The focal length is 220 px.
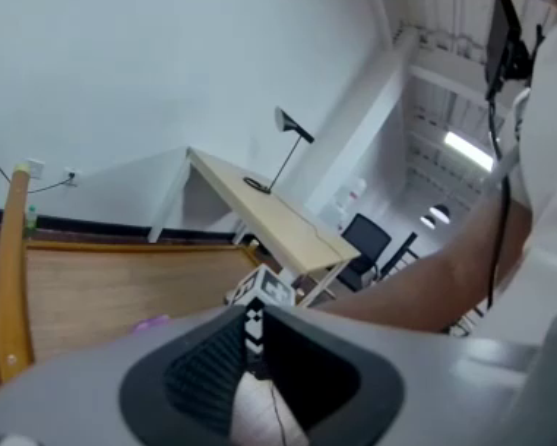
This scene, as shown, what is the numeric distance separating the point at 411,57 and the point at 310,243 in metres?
2.525

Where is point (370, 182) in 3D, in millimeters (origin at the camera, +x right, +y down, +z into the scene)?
(1733, -734, 4028)

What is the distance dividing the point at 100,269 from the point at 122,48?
0.899 metres

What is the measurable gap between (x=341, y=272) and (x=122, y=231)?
180.7 cm

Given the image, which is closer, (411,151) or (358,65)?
(358,65)

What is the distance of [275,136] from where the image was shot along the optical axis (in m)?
1.609

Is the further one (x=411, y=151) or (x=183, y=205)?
(x=411, y=151)

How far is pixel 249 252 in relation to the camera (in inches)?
29.57

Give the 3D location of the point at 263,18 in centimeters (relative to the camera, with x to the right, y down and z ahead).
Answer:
(-3.5, -111.9, 91.9)

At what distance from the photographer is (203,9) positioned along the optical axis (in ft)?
2.289

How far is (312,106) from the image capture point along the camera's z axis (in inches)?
66.34

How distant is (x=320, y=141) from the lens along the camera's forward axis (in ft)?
6.882

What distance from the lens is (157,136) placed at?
3.181 feet

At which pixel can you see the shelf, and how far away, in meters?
(108, 287), 0.315 meters

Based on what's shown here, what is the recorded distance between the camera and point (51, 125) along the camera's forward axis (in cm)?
56.5

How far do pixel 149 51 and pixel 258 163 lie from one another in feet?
3.555

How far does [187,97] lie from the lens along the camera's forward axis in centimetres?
95.0

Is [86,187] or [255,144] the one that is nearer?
[86,187]
